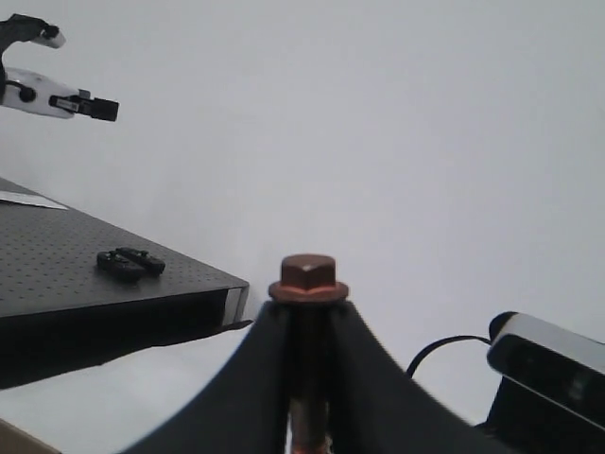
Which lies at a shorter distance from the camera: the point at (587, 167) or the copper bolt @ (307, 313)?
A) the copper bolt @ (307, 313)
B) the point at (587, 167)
A
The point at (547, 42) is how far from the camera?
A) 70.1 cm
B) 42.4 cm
A
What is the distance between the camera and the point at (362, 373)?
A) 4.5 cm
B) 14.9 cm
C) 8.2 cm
C
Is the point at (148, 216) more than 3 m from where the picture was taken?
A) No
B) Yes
A
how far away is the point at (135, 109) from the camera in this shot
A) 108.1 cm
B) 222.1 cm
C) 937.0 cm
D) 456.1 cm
A
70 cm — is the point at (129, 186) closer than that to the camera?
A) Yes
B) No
B
